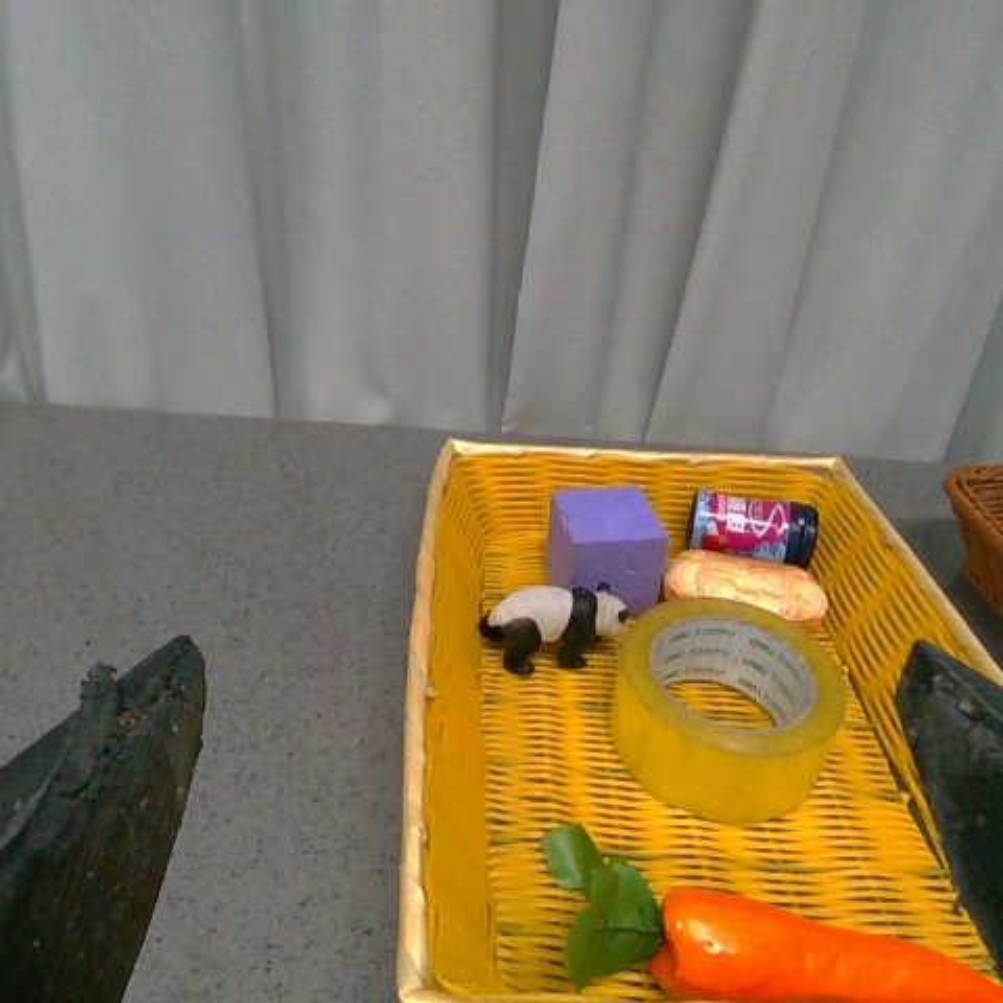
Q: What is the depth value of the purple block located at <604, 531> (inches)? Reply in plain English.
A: It's about 19.3 inches away.
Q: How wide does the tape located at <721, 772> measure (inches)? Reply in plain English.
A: I'd put it at 4.0 inches.
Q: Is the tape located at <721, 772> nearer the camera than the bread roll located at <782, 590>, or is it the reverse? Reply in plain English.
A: the tape
